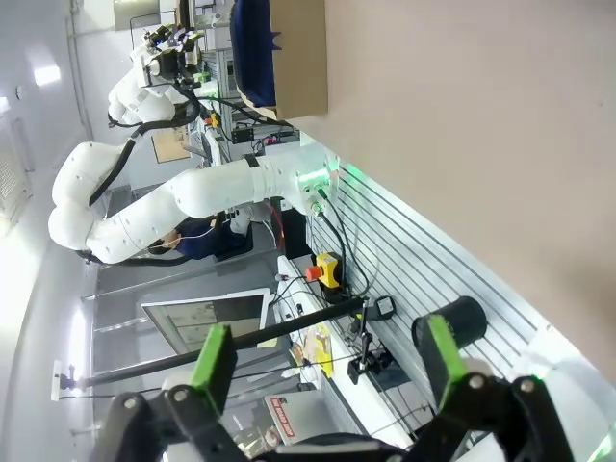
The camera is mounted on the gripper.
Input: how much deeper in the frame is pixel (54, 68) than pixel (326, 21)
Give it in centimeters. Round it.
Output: Approximately 272 centimetres.
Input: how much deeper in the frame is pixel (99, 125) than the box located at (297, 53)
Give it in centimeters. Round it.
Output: Approximately 420 centimetres.
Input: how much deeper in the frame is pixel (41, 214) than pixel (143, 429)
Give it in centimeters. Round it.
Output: Approximately 266 centimetres.
